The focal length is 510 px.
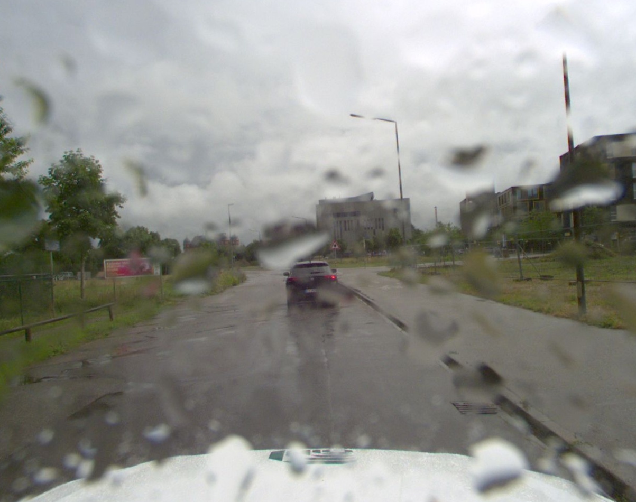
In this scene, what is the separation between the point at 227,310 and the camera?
17620mm

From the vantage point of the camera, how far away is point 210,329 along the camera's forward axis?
12.6 meters

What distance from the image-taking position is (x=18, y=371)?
866 cm

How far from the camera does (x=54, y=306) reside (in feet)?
56.8

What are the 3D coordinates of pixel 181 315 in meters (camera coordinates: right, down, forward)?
(-4.48, 2.09, 16.55)

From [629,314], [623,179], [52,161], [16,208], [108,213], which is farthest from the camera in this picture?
[623,179]

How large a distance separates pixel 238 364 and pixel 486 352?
370 centimetres

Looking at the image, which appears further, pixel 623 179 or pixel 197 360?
pixel 623 179

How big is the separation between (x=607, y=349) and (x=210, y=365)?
224 inches

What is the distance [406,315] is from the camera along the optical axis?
40.4 ft

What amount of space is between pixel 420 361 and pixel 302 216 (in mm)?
34519

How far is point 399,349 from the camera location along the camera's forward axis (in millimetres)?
8533

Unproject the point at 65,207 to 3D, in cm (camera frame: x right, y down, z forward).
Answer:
(-1098, -184, 2188)

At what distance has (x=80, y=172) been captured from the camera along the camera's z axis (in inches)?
869

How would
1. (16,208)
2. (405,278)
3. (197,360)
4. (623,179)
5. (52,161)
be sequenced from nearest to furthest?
(197,360) → (16,208) → (52,161) → (405,278) → (623,179)

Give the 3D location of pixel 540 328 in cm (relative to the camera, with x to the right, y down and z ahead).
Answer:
(392, 137, 920)

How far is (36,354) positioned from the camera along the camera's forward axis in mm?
9375

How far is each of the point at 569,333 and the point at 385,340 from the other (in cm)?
302

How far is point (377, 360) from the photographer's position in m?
7.85

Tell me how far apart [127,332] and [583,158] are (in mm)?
81958

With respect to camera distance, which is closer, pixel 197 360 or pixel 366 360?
pixel 366 360

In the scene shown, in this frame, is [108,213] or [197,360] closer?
[197,360]

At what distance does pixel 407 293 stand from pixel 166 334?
9.77 metres
